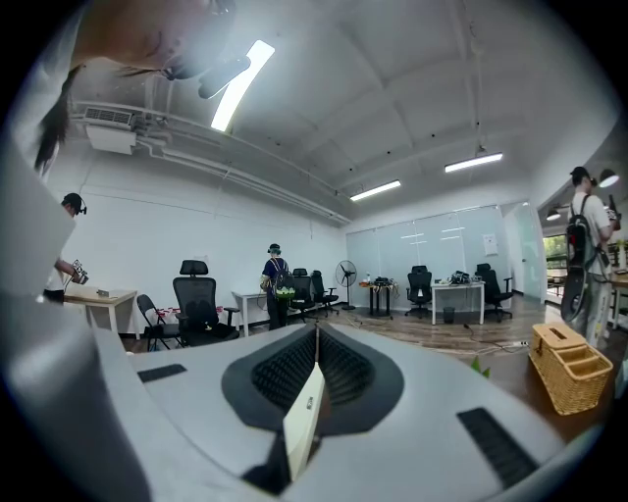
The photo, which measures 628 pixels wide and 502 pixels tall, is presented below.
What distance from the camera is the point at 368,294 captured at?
4.081m

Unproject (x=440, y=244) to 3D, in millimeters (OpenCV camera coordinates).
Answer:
(2958, -161, 2960)

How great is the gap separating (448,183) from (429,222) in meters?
1.160

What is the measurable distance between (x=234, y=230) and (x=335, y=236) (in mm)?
3087

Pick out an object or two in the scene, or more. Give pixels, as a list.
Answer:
- thin pale strip [302,417]

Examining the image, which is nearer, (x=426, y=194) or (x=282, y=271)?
(x=282, y=271)

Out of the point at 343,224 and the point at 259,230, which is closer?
the point at 259,230

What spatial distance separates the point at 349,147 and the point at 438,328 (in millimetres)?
4030

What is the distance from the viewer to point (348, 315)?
3.489 meters

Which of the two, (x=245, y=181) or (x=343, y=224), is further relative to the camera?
(x=343, y=224)

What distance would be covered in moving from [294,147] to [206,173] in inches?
75.73

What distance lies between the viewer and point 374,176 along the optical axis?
145.62 inches

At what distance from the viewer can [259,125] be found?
7.283 feet

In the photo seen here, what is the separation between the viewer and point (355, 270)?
4.163 metres

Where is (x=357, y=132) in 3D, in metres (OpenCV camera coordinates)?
(0.826, -2.400, 2.475)

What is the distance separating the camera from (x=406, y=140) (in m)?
2.481

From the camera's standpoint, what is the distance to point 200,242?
2.172m

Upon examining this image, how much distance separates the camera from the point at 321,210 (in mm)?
3852
